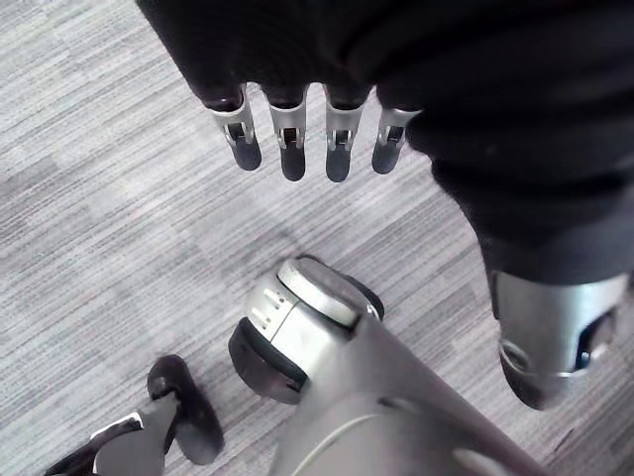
**Does the camera see point (x=175, y=47) at a greater distance than point (x=41, y=205)? True or false?**
False

**Estimate how far from the lens point (x=107, y=51) is. Answer in cm.**
Looks like 55.6 centimeters.

**Would you say point (x=232, y=420) lies more than 42 centimeters from where the camera is? True or false?**
True

**Point (x=130, y=282) closer than 30 centimeters to the lens? True or false?**
False

**Checking: how far is point (x=153, y=119) from my camera right now? Answer in cm.**
It's about 55.9 centimeters away.

**Length of the straight line joining point (x=130, y=282) and point (x=41, y=205)? Answer in cm.**
It's about 20.7 centimeters.

**Tell me how far into the scene point (x=69, y=409) sits, measured from the camera. Answer in cm.**
It's about 52.0 centimeters away.

**Distance of point (x=69, y=409) relative to point (x=175, y=47)? Answer in cm.**
That's roughly 69.0 centimeters.

